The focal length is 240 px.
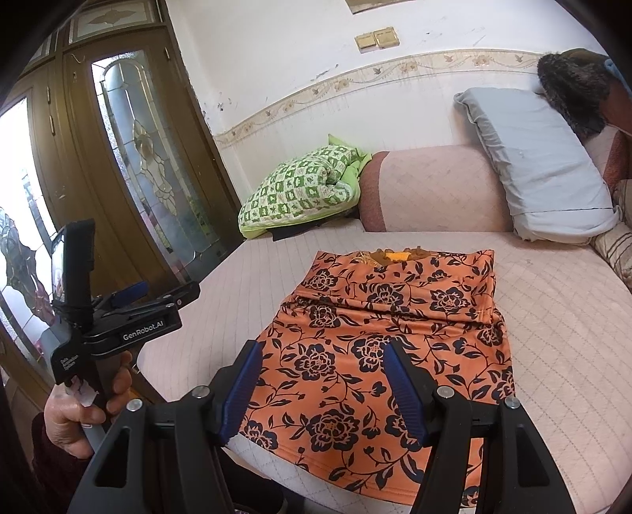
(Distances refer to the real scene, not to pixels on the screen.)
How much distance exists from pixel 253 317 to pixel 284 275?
17.5 cm

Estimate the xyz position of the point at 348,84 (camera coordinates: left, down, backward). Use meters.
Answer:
(-0.116, -0.815, -0.774)

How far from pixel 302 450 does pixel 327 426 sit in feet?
0.17

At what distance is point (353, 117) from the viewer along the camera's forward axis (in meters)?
0.87

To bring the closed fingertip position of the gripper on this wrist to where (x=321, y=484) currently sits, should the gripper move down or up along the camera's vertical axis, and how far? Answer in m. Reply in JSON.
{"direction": "down", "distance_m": 0.236}

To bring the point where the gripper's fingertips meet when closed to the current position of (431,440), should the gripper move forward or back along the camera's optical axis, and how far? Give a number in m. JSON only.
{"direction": "back", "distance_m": 0.068}

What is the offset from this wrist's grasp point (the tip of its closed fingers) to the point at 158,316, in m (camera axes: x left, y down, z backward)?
(0.125, -0.008, -0.026)

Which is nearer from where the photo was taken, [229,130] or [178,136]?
[178,136]

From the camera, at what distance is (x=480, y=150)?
0.58m

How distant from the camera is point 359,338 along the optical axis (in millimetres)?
396

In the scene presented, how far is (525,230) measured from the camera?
0.41 m

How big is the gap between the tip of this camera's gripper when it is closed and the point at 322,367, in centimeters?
28.3

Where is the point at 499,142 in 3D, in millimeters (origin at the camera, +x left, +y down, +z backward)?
(-471, -359, -432)

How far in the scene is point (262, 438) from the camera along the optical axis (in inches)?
11.88

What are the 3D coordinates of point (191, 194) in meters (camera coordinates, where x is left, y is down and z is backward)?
(0.702, -0.457, -1.135)

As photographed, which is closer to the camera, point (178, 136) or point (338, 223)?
point (338, 223)

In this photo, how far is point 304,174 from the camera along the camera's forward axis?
2.325 feet

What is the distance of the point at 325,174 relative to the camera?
0.70m

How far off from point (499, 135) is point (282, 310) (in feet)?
2.39

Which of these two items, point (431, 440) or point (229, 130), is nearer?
point (431, 440)

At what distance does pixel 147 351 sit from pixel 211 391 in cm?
76.4

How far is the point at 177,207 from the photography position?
107.6cm

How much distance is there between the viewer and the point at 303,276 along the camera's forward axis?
66.2 cm

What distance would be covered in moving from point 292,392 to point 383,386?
0.466 feet

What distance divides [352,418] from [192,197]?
1.29 m

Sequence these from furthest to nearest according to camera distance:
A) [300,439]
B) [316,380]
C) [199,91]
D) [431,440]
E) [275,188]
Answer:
[199,91], [275,188], [316,380], [300,439], [431,440]

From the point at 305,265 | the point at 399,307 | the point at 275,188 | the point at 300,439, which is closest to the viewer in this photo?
the point at 300,439
